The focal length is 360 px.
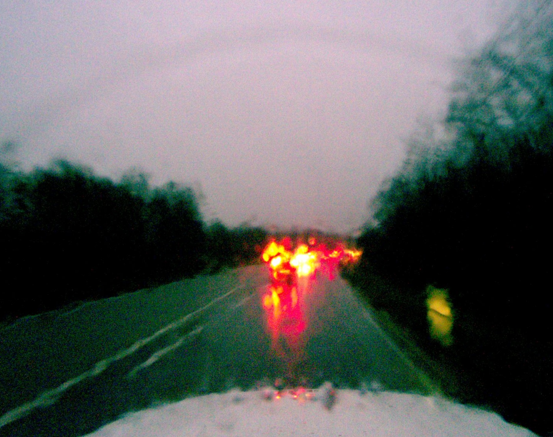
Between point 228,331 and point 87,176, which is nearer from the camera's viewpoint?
point 228,331

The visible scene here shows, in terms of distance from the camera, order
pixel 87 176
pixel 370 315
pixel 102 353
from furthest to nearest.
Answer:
pixel 87 176, pixel 370 315, pixel 102 353

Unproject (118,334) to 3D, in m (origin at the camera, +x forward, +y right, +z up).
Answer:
(7.15, -3.06, -2.24)

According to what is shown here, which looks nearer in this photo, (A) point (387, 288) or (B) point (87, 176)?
(A) point (387, 288)

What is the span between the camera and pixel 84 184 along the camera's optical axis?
23.6 meters

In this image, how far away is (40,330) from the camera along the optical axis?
25.3 ft

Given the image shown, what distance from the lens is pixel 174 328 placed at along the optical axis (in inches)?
313

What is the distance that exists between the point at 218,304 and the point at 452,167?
56.9 feet

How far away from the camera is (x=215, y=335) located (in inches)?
272

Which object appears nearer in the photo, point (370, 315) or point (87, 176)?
point (370, 315)

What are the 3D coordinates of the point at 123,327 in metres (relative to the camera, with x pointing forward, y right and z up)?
(7.91, -3.27, -2.33)

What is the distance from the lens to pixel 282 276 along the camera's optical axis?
20.8 m

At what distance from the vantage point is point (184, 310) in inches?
389

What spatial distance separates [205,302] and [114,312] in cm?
268

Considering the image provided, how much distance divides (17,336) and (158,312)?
10.6 ft

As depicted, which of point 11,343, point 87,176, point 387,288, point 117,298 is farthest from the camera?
point 87,176

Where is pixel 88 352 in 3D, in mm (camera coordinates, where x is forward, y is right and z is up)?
(5818, -2966, -2098)

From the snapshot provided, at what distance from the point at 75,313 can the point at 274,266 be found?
12.3m

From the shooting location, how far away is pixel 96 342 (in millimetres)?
6505

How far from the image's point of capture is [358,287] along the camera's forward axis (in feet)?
53.3

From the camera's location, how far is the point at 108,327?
784 centimetres

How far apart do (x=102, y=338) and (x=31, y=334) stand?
5.24 ft

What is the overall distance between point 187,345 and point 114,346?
1.26 meters
